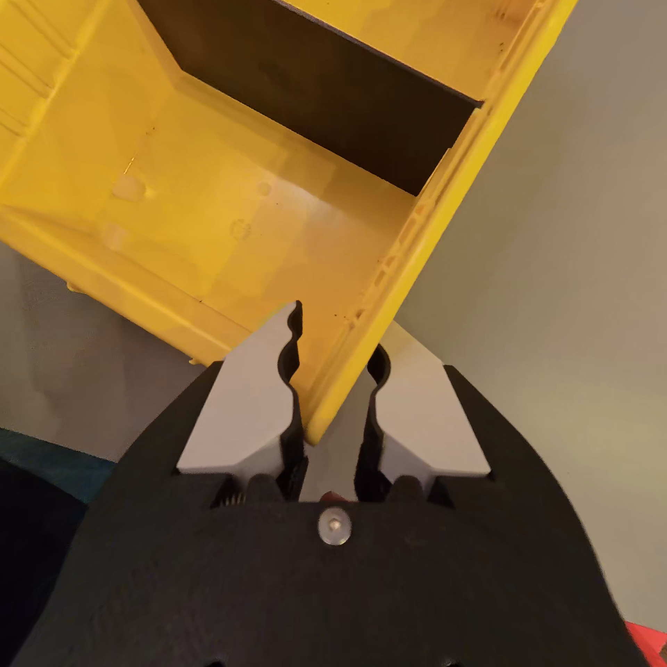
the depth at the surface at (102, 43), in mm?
149mm
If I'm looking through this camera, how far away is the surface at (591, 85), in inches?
7.0in
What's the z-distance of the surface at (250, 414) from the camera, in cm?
7.5cm
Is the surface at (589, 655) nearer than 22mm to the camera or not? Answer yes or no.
no
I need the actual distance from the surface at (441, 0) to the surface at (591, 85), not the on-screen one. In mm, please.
112mm
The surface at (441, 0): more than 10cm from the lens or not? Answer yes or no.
yes
